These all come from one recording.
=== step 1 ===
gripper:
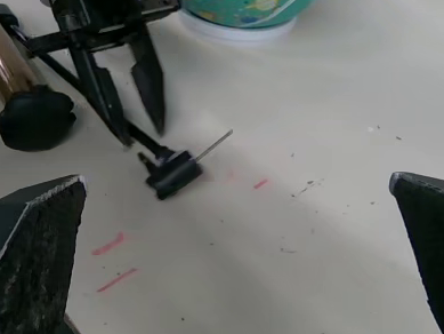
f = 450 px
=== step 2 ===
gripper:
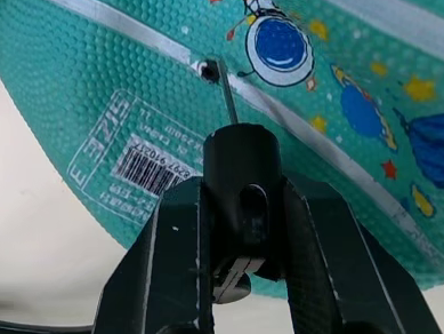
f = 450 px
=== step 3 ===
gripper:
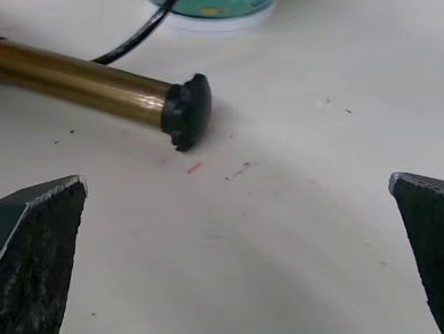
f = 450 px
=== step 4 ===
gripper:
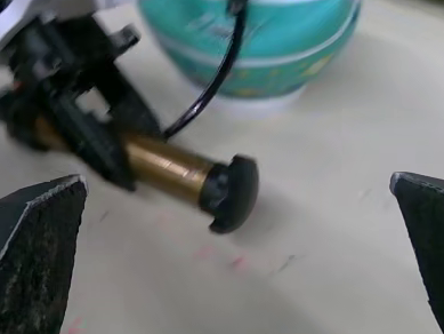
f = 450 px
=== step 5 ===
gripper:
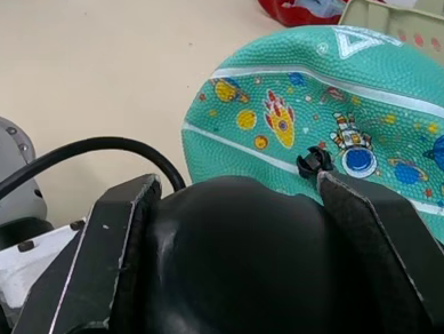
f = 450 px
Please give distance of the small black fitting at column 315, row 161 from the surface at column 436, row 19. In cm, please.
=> Roughly 30.0 centimeters
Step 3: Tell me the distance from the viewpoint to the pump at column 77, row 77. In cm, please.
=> Roughly 27.3 centimeters
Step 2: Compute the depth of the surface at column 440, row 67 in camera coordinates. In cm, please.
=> Roughly 7.4 centimeters
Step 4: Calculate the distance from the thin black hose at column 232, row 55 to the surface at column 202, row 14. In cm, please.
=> Roughly 5.3 centimeters
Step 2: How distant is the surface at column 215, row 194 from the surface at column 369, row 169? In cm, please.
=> Roughly 4.0 centimeters
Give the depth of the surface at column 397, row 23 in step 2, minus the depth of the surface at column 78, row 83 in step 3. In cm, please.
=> -20.0 centimeters
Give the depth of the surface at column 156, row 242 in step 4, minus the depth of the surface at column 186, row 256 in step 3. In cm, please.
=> 4.2 centimeters
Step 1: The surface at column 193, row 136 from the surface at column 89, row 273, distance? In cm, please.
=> Roughly 11.8 centimeters
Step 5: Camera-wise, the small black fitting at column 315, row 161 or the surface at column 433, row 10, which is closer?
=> The small black fitting at column 315, row 161
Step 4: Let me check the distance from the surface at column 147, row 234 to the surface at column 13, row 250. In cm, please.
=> Roughly 20.9 centimeters
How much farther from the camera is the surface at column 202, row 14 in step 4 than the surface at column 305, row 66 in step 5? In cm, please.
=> 8.4 centimeters
